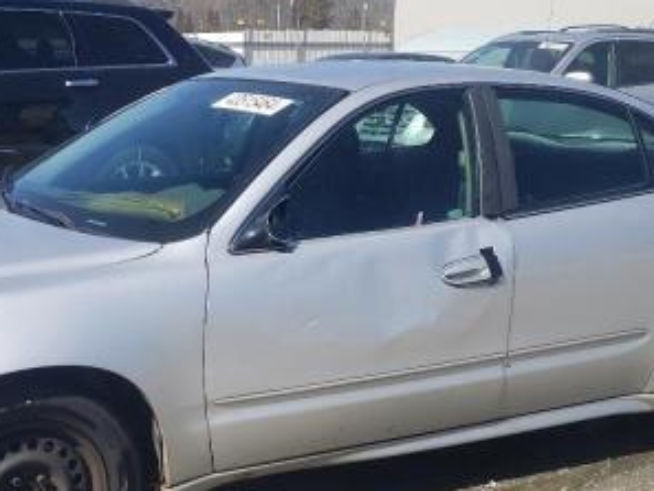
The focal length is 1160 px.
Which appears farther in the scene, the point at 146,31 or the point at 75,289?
the point at 146,31

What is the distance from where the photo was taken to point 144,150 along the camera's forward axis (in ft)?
14.1

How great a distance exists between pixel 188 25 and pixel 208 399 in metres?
59.0

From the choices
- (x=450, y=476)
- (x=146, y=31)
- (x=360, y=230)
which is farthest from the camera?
(x=146, y=31)

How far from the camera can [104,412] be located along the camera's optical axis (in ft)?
11.1

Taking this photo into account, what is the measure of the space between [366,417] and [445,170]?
94cm

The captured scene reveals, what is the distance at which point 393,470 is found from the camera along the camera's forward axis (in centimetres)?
469

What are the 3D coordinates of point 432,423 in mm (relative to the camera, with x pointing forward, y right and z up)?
(4098, 371, -629)

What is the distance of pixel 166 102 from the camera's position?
4.66m

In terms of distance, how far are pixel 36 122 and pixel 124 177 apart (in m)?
3.81

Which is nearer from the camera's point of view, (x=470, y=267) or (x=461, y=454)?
(x=470, y=267)

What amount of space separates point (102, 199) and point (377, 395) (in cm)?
116

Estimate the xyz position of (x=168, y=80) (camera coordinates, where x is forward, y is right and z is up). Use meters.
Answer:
(8.33, -1.14, 1.18)

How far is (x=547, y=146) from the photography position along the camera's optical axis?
4.50 m

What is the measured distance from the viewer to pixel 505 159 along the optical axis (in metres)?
4.28

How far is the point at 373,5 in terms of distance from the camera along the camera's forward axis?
254ft

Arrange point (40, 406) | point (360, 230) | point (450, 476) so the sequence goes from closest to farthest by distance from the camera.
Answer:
1. point (40, 406)
2. point (360, 230)
3. point (450, 476)

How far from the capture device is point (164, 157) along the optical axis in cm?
420

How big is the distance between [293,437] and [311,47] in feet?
133

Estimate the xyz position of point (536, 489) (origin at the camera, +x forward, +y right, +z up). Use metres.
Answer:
(4.55, 0.81, -0.95)

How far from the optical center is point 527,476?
185 inches

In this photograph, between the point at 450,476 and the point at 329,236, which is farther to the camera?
the point at 450,476

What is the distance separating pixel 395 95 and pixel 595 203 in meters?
0.90
